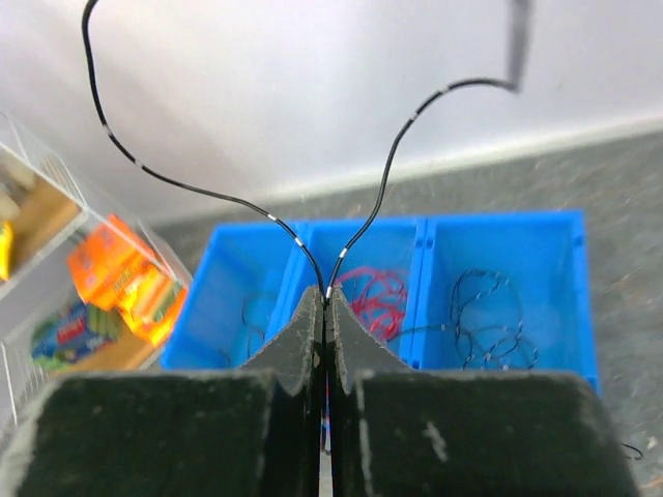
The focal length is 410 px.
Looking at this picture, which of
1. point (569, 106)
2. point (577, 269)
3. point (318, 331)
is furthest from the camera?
point (569, 106)

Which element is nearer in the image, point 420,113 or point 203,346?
point 203,346

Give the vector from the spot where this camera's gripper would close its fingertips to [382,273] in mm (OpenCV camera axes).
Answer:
(73, 15, 395)

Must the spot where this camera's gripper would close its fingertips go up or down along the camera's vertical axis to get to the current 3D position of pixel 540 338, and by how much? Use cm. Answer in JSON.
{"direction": "down", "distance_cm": 8.0}

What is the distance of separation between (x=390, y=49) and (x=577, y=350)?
402mm

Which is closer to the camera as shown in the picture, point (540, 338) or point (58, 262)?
point (540, 338)

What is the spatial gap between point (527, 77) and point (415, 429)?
0.602 meters

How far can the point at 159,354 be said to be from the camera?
2.104ft

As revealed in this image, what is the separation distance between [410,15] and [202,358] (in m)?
0.502

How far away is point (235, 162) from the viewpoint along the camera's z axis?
69.9 cm

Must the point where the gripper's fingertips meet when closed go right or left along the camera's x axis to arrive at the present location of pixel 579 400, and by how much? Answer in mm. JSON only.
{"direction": "right", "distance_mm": 23}

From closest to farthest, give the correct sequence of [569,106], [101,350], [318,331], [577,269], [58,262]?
1. [318,331]
2. [577,269]
3. [569,106]
4. [101,350]
5. [58,262]

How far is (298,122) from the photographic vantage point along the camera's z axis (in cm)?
61.8

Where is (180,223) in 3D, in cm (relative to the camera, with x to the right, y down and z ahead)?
(-29.7, -5.2, 80.5)

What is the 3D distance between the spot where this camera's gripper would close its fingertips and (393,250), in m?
0.362

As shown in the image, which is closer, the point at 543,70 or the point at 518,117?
the point at 543,70

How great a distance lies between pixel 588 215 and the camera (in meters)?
0.504

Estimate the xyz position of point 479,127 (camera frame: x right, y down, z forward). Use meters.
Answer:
(0.221, -0.179, 0.596)

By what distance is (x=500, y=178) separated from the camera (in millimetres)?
582

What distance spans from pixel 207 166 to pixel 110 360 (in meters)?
0.363

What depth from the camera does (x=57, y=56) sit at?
1.823 feet

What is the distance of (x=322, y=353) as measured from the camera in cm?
9.2

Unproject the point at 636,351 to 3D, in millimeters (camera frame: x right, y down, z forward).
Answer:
(314, 105, 409)

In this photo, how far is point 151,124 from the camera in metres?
0.644

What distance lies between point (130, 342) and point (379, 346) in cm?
67.7

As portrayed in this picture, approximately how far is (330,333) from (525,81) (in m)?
0.554

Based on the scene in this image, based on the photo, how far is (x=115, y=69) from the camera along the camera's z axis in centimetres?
56.7
